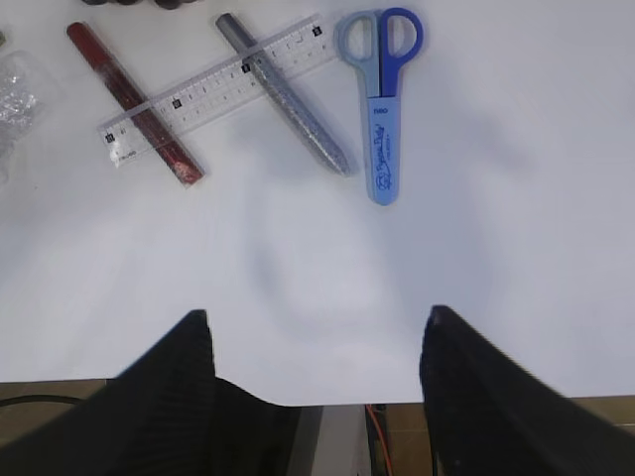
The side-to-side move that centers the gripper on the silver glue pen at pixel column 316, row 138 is 5 millimetres to the right.
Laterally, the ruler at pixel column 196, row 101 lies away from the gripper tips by 71 millimetres to the left.
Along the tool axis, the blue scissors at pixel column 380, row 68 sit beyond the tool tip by 221 millimetres.
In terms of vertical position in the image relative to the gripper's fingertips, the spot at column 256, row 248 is further up.
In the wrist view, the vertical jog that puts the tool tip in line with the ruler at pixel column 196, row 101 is 13 millimetres up.
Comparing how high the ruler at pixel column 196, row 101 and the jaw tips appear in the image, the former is higher.
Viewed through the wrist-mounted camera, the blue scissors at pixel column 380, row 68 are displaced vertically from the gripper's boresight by 32 millimetres up.
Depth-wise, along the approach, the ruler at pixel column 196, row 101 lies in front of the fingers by 218 millimetres.
